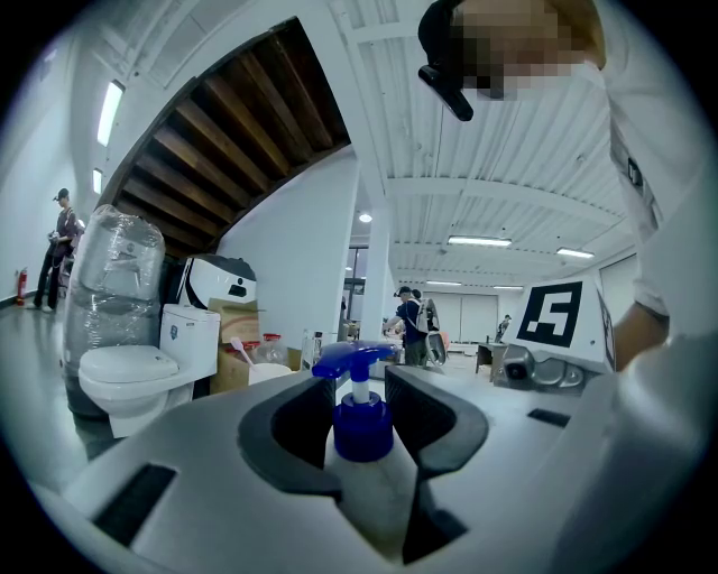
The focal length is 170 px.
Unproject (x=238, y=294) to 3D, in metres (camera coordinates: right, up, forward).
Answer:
(-0.902, -0.059, 1.110)

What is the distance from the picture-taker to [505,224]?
2.395 m

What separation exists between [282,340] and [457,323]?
16.802ft

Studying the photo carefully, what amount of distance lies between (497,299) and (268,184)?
21.123ft

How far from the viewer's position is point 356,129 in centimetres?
117.6

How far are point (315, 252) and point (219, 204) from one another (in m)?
1.254

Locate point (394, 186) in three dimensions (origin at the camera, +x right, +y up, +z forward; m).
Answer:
(0.457, 1.306, 2.003)

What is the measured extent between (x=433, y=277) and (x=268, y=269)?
4.226 metres

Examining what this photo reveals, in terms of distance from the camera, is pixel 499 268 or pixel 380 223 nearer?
pixel 380 223

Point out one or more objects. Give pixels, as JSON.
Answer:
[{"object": "blue pump", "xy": [357, 396]}, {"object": "soap dispenser", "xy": [365, 483]}]

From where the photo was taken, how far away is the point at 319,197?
150.1 centimetres

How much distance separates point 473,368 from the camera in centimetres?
355.6

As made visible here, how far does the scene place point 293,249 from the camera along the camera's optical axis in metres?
1.420

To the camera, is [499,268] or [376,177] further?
[499,268]

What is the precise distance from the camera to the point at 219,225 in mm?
1610

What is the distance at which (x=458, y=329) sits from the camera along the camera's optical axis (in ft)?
15.518

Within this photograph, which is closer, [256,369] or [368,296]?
[256,369]

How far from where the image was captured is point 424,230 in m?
3.131
